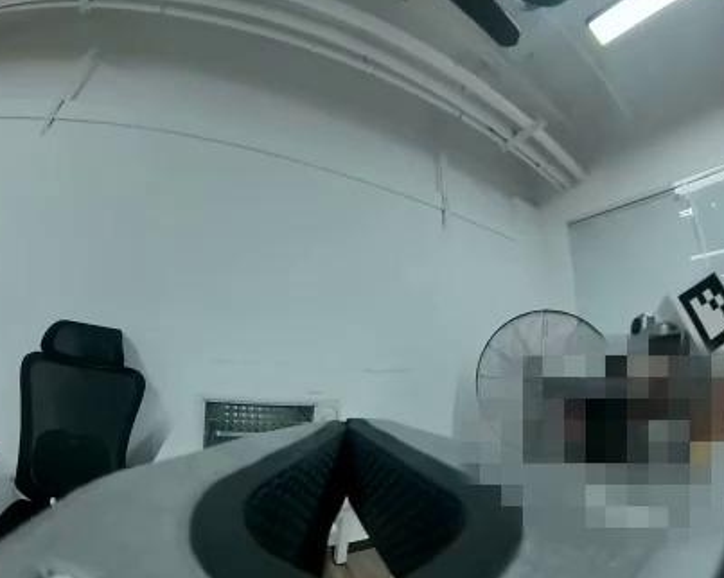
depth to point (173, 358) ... 1.00m.
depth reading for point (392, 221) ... 1.63m.
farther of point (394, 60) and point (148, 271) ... Point (394, 60).
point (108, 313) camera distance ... 0.89m.
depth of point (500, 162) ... 2.37m.
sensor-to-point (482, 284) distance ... 1.92m.
